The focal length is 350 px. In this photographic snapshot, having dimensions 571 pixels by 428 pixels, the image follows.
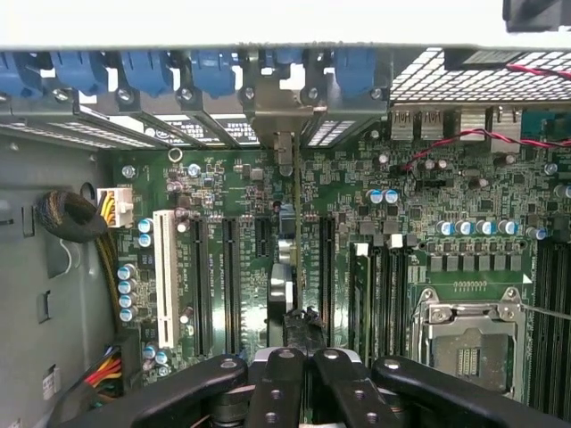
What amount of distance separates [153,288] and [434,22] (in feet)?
0.702

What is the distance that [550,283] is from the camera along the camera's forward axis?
9.05 inches

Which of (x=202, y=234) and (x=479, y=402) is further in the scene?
(x=202, y=234)

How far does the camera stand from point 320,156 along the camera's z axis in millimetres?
223

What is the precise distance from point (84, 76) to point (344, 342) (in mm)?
205

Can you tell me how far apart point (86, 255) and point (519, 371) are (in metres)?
0.289

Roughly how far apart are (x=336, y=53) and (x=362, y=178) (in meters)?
0.130

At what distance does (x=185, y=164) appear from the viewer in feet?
0.730

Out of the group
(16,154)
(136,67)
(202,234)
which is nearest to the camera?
(136,67)

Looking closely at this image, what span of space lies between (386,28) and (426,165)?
0.521 ft

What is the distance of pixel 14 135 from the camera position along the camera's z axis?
0.477ft

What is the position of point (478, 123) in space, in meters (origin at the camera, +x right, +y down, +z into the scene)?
(0.108, -0.053, 0.194)

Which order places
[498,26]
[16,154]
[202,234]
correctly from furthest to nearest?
[202,234]
[16,154]
[498,26]

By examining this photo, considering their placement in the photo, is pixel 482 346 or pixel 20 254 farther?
pixel 482 346

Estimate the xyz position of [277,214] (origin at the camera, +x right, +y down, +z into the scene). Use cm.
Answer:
(-0.5, -0.2, 22.6)

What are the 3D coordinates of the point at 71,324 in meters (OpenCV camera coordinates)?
(-0.116, 0.058, 0.190)

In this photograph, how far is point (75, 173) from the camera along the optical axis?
0.194m

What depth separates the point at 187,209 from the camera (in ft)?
0.732

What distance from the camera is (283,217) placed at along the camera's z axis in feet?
0.557

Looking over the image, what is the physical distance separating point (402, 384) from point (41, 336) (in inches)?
6.55

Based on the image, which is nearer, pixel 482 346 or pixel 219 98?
pixel 219 98

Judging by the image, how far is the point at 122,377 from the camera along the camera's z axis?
0.209 meters

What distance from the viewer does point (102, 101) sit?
0.381 ft
